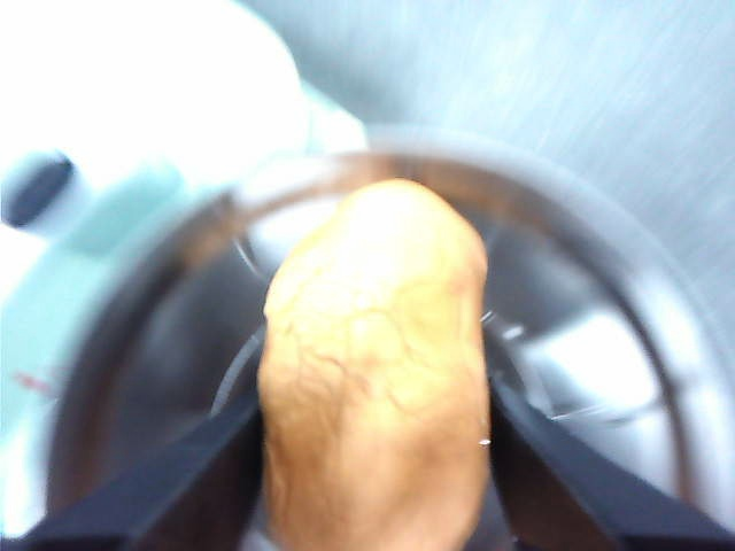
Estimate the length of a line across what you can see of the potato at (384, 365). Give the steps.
Actual size ≈ 4.3 cm
Edge pixels: (261, 365), (485, 365)
Apparent size = 485 − 261 = 224 px
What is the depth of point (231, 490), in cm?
9.6
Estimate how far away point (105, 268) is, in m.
0.163
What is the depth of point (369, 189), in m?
0.109
